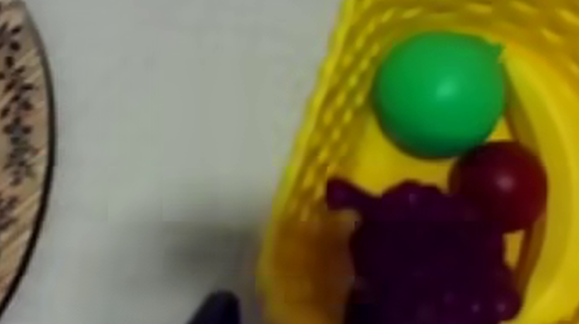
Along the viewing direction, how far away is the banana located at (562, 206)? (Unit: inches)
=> 12.1 inches
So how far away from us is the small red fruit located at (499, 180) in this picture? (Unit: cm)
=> 29.7 centimeters
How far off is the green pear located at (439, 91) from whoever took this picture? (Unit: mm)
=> 294 millimeters
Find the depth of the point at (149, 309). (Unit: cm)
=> 33.1 centimeters
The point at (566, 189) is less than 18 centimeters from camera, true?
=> No
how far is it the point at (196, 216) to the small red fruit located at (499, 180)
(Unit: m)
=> 0.153 meters
